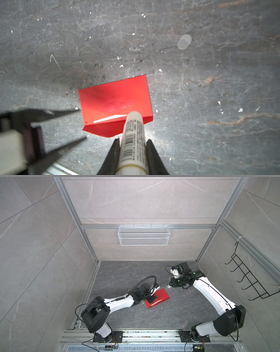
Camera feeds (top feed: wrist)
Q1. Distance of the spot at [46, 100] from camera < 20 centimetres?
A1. No.

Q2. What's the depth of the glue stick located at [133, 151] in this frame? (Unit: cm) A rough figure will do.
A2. 8 centimetres.

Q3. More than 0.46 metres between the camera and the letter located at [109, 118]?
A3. No.

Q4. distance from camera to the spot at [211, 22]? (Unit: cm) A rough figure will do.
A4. 24 centimetres.

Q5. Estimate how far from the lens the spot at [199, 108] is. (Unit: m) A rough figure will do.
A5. 0.25 metres.

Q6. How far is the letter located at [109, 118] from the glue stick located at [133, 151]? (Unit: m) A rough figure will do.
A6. 0.24 metres.

